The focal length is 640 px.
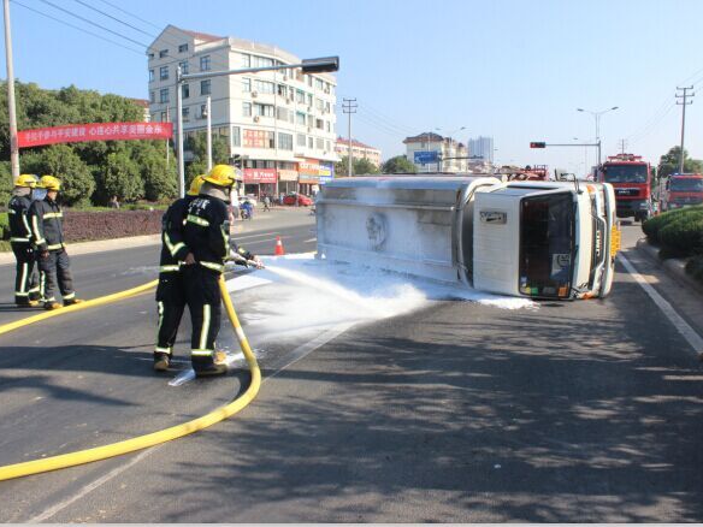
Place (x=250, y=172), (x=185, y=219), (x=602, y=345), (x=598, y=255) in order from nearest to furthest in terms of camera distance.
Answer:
1. (x=185, y=219)
2. (x=602, y=345)
3. (x=598, y=255)
4. (x=250, y=172)

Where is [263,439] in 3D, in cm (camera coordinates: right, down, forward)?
(-58, 116, 422)

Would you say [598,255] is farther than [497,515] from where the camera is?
Yes

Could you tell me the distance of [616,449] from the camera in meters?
4.09

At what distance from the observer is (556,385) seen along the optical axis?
5340 millimetres

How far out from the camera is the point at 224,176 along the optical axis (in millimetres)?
5669

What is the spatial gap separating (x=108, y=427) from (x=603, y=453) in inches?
129

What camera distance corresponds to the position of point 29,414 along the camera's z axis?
4681 millimetres

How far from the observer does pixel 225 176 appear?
18.6 ft

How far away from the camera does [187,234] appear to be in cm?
560

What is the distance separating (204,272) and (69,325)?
3.01 metres

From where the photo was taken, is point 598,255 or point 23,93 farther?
point 23,93

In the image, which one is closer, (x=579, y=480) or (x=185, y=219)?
(x=579, y=480)

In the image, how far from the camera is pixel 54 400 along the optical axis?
4.99 metres

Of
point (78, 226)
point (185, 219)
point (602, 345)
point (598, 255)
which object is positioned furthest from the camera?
point (78, 226)

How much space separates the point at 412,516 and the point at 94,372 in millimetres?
3603

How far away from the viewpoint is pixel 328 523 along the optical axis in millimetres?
3192

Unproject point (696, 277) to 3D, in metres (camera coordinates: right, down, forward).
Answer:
(5.34, 0.21, 10.00)

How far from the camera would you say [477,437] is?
13.9 ft

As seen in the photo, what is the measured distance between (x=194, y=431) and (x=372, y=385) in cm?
160

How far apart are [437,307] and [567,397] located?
389 centimetres

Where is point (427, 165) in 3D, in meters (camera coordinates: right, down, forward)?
(8.25, -10.60, 69.52)

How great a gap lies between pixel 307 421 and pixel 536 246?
4846 mm
